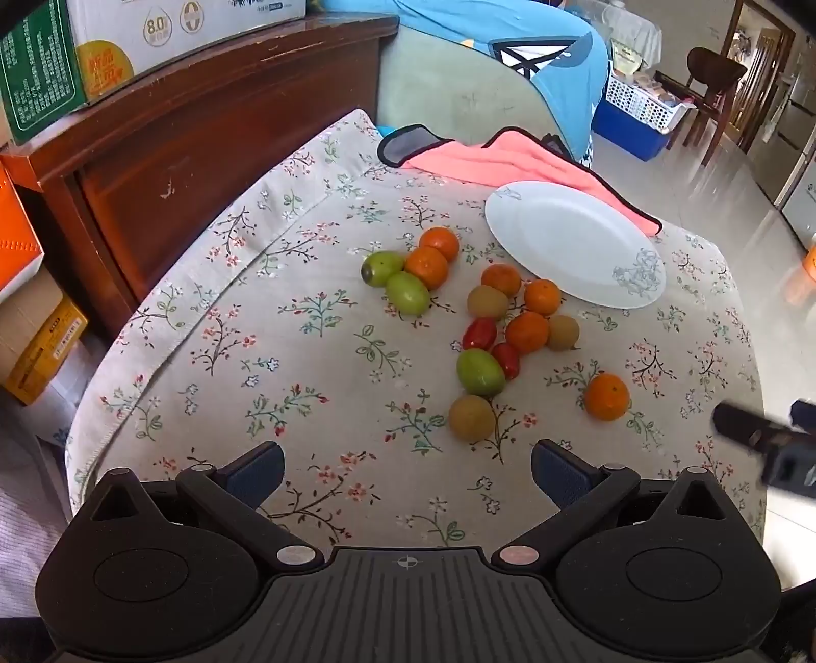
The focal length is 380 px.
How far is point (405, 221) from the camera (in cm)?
34.9
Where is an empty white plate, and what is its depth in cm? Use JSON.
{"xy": [571, 243], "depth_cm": 35.9}
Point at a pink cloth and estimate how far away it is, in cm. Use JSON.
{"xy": [510, 158], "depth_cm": 40.6}
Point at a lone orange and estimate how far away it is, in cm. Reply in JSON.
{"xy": [606, 397], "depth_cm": 23.4}
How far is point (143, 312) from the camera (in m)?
0.240
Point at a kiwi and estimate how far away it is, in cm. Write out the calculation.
Position in the image: (472, 417)
Opposite edges: (460, 397), (481, 440)
Size in pixels = √((481 - 460)² + (440 - 397)²) = 48 px
True size ≈ 2.9 cm
Distance = focal length × true size / size in pixels = 380 × 2.9 / 48 = 23.0 cm
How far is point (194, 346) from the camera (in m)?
0.256
